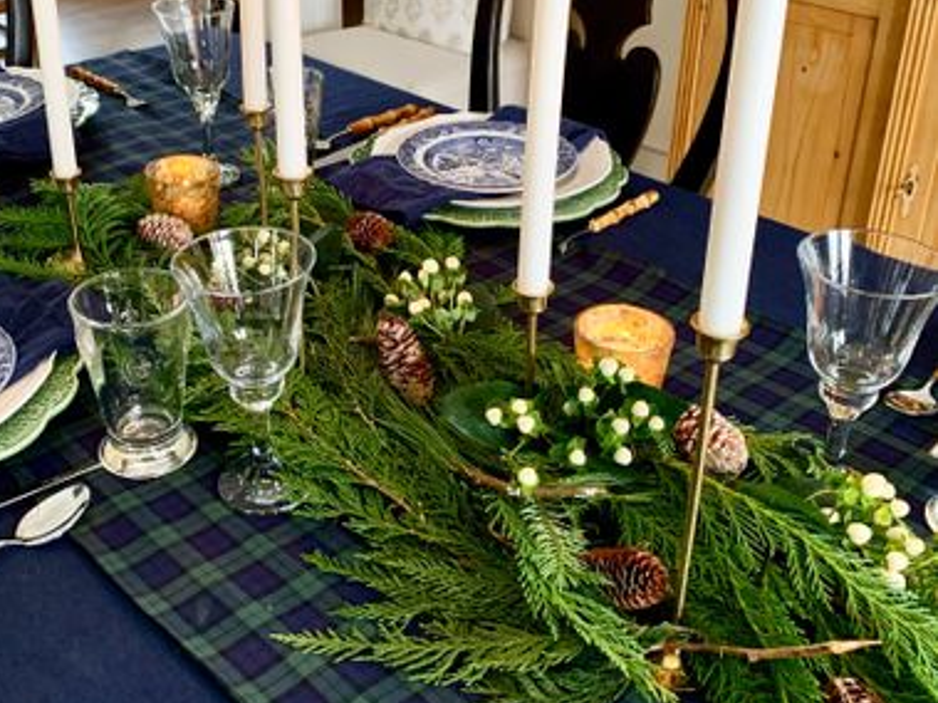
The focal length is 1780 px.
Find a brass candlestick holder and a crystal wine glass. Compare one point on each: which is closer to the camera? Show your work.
Brass candlestick holder: pixel (706, 407), depth ≈ 99.3 cm
Crystal wine glass: pixel (248, 335), depth ≈ 116.1 cm
Comparison: 99.3 < 116.1
Closer to the camera: brass candlestick holder
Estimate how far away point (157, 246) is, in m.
1.407
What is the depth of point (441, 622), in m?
1.083
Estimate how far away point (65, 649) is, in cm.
108.7
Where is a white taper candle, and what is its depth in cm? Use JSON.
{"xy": [758, 53], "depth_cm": 92.3}
